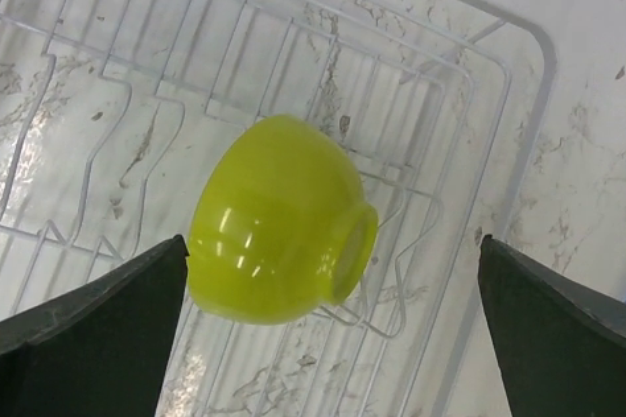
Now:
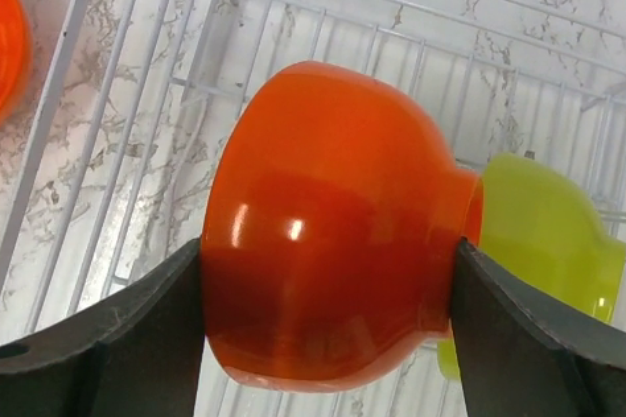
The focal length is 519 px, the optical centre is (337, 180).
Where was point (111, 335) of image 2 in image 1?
on the gripper
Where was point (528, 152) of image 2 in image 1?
[345, 117]
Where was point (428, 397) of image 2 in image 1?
[224, 331]
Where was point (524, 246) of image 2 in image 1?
[265, 202]
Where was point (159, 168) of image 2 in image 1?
out of view
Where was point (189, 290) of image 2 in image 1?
on the gripper
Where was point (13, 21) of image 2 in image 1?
out of view
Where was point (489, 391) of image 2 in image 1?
on the gripper
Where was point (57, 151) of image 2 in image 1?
out of view
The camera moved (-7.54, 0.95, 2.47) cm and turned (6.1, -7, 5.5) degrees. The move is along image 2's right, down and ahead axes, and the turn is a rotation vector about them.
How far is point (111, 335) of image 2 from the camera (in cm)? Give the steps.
Same point in image 1: it moves with the camera, so can't triangulate
Depth by eye: about 8.2 cm
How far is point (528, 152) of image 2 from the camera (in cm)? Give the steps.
Same point in image 1: (345, 117)
Lens distortion: small
Corrected for the turn = (345, 117) rotated by (-6.1, 7, -5.5) degrees = (405, 169)
Parallax in x = 405 - 528 = -123 px
Pixels from centre = 405 - 337 = 68 px
Depth = (focal length * move right - pixels from centre * move ahead) / parallax = (519 * (-7.54) - 68 * 2.47) / (-123) = (-3913.26 - 167.96) / (-123) = -4081.22 / (-123) = 33.2 cm
